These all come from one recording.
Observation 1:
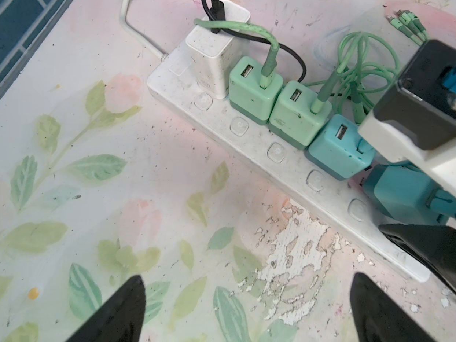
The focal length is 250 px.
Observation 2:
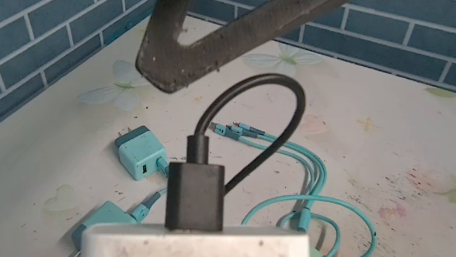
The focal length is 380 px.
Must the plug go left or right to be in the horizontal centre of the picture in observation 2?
Right.
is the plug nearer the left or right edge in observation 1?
Right.
